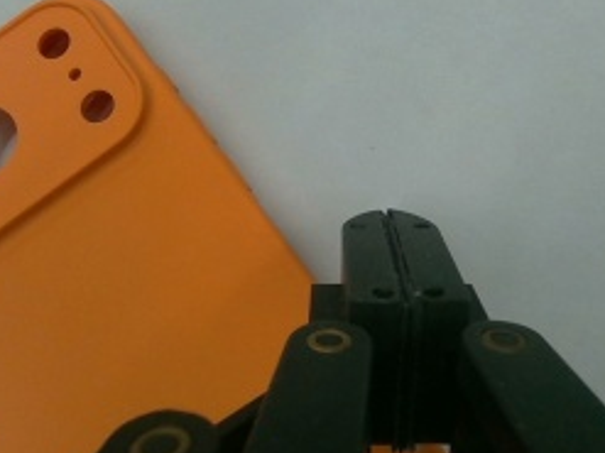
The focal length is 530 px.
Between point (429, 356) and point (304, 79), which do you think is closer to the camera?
point (429, 356)

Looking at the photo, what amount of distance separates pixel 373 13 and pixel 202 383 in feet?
0.31

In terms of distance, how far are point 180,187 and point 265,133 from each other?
26 mm

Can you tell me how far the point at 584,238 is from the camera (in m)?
0.11

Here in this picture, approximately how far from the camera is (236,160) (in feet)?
0.42

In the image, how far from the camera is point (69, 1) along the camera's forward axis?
0.13 meters

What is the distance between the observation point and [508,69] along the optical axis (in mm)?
124

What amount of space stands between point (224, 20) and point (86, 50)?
3.4 centimetres

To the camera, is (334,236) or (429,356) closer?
(429,356)

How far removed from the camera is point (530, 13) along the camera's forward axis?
0.13 m

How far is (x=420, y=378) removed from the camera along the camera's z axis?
0.07 metres

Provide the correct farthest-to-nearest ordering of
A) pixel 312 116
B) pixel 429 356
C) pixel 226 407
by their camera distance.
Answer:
pixel 312 116 → pixel 226 407 → pixel 429 356

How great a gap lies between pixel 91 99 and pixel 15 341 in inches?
2.17

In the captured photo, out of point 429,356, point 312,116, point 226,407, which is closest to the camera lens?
point 429,356

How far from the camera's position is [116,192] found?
0.387 ft

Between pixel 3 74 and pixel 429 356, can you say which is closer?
pixel 429 356

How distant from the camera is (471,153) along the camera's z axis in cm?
12.1

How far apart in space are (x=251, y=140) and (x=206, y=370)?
0.178 ft

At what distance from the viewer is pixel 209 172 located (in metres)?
0.12

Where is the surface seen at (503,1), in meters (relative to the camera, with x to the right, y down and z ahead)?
(0.049, -0.055, 0.128)

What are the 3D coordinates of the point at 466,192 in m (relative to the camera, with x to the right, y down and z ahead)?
(0.038, -0.008, 0.120)

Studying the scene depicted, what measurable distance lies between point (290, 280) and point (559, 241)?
0.06 metres

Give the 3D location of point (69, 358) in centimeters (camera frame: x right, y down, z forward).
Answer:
(-4.8, 2.7, 11.3)
